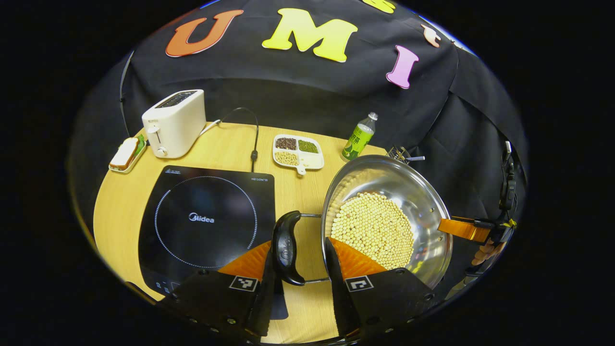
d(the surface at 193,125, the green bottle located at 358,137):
496 millimetres.
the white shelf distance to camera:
White shelf not found.
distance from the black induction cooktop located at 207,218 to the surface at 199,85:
567 millimetres.
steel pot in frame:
Y.
